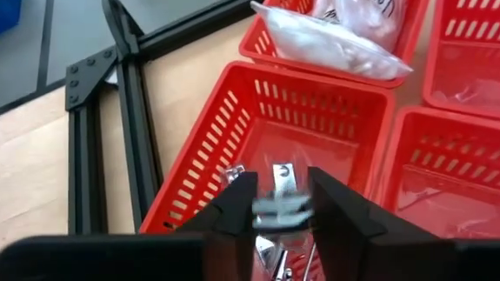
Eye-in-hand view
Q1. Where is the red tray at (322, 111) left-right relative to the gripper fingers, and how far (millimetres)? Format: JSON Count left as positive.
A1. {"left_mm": -37}

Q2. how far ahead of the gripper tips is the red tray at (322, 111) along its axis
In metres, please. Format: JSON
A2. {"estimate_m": 0.093}

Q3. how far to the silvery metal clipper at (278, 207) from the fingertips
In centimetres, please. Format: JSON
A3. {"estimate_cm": 1.9}

